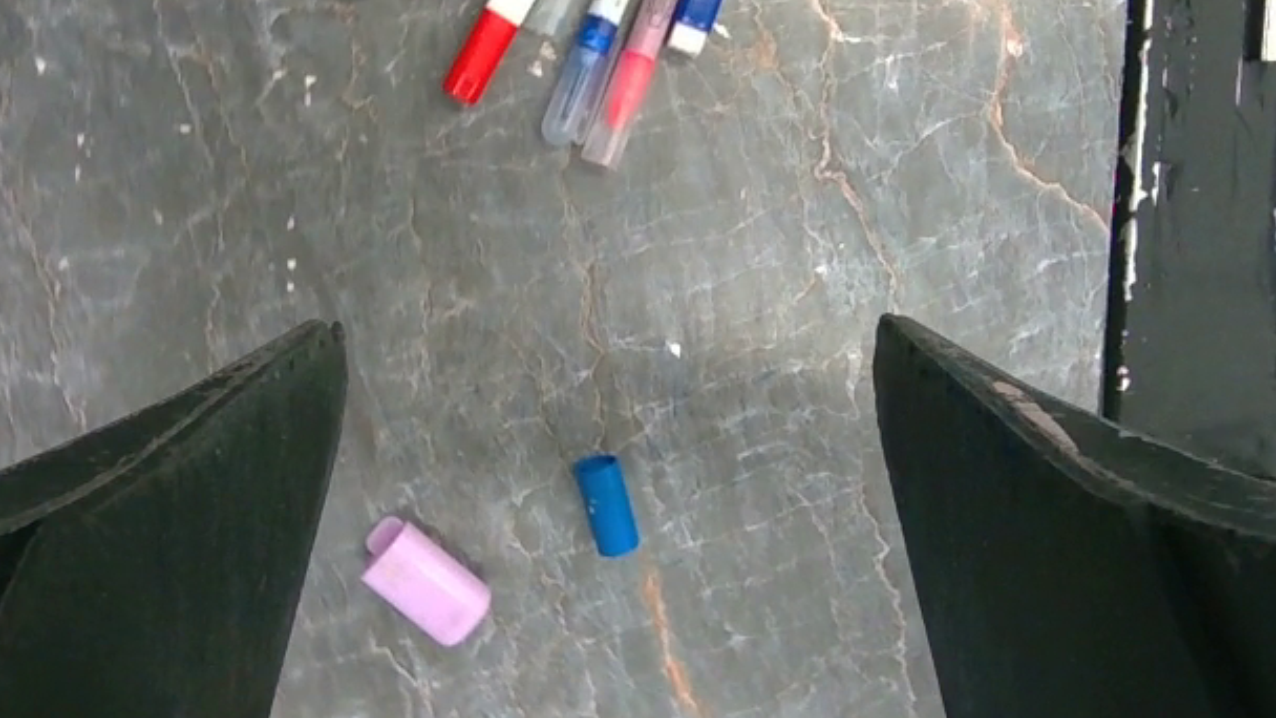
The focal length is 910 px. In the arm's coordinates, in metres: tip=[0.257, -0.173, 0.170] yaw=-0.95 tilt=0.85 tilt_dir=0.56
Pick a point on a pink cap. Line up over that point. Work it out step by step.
Pink cap: at (416, 576)
Spot straight below the gripper: (584, 266)
Offset right in the image: about -0.055 m
Offset up in the image: about -0.098 m
Image right, in the arm's axes = (cos(yaw), sin(yaw)) = (cos(-0.95), sin(-0.95)) = (0.582, -0.813)
Image up, in the arm's axes = (-sin(yaw), cos(yaw)) = (0.813, 0.582)
Move = offset right * image right + offset up * image up = -0.055 * (0.582, -0.813) + (-0.098) * (0.813, 0.582) = (-0.112, -0.012) m
Target = tip + move = (0.257, -0.173) + (-0.112, -0.012) = (0.145, -0.185) m
Length of the move = sqrt((-0.112)^2 + (-0.012)^2) = 0.113 m
Lined up already (within 0.02 m)? 0.113 >= 0.02, so no
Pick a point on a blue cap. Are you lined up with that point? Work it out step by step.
Blue cap: at (594, 471)
Spot straight below the gripper: (584, 266)
Offset right in the image: about 0.003 m
Offset up in the image: about -0.068 m
Image right, in the arm's axes = (cos(yaw), sin(yaw)) = (cos(-0.95), sin(-0.95)) = (0.582, -0.813)
Image up, in the arm's axes = (-sin(yaw), cos(yaw)) = (0.813, 0.582)
Move = offset right * image right + offset up * image up = 0.003 * (0.582, -0.813) + (-0.068) * (0.813, 0.582) = (-0.054, -0.042) m
Target = tip + move = (0.257, -0.173) + (-0.054, -0.042) = (0.203, -0.215) m
Length of the move = sqrt((-0.054)^2 + (-0.042)^2) = 0.068 m
Lined up (within 0.02 m)? 0.068 >= 0.02, so no
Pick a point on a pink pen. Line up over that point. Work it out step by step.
Pink pen: at (607, 135)
Spot straight below the gripper: (584, 266)
Offset right in the image: about 0.008 m
Offset up in the image: about 0.044 m
Image right, in the arm's axes = (cos(yaw), sin(yaw)) = (cos(-0.95), sin(-0.95)) = (0.582, -0.813)
Image up, in the arm's axes = (-sin(yaw), cos(yaw)) = (0.813, 0.582)
Move = offset right * image right + offset up * image up = 0.008 * (0.582, -0.813) + 0.044 * (0.813, 0.582) = (0.040, 0.019) m
Target = tip + move = (0.257, -0.173) + (0.040, 0.019) = (0.297, -0.154) m
Length of the move = sqrt(0.040^2 + 0.019^2) = 0.044 m
Lined up already (within 0.02 m)? 0.044 >= 0.02, so no
